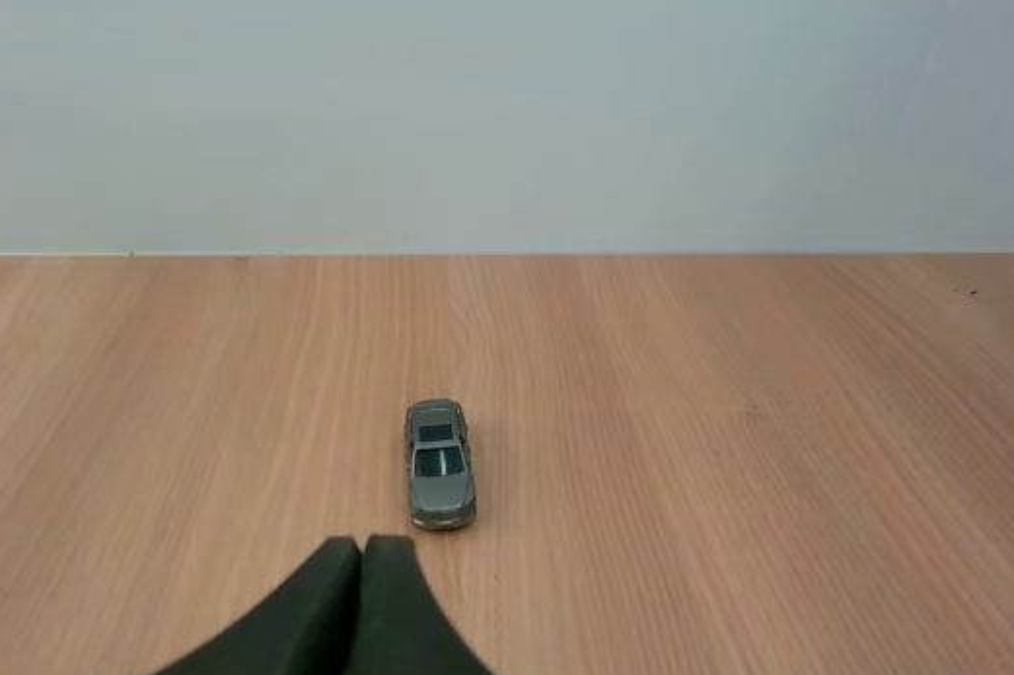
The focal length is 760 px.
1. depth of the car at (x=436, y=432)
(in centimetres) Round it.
~31 centimetres
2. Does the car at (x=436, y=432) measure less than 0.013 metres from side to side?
No
